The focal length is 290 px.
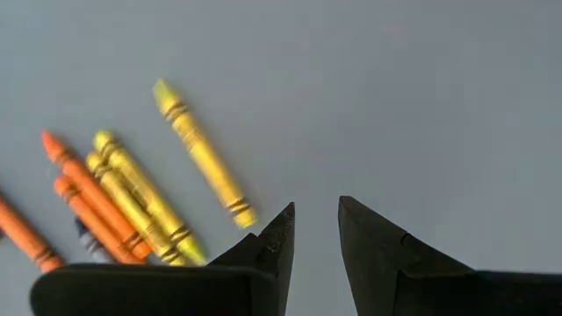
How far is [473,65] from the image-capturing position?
5.79 inches

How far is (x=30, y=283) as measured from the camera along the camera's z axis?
16.5 cm

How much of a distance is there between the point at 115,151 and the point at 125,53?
0.056 m

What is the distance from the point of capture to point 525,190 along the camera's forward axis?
5.83 inches

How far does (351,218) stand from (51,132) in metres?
0.178

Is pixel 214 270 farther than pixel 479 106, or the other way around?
pixel 479 106

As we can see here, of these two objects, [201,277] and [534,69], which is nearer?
[201,277]

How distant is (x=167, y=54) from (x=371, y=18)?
11.3 centimetres

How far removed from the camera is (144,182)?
0.156 m

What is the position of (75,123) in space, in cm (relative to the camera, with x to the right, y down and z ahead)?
(-12.0, -2.2, 16.3)

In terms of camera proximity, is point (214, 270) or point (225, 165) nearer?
point (214, 270)

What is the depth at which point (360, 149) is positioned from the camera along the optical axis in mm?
153

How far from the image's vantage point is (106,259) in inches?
6.25

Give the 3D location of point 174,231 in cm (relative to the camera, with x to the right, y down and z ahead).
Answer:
(-6.0, 3.9, 15.5)

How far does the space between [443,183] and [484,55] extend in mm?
69

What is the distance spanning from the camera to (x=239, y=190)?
0.158 meters

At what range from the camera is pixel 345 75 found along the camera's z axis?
152mm

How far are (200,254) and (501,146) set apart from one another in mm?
173

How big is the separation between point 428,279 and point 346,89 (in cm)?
12.1

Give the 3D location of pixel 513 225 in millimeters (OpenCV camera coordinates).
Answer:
(122, 34, 149)

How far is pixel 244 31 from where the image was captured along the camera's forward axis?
0.155m
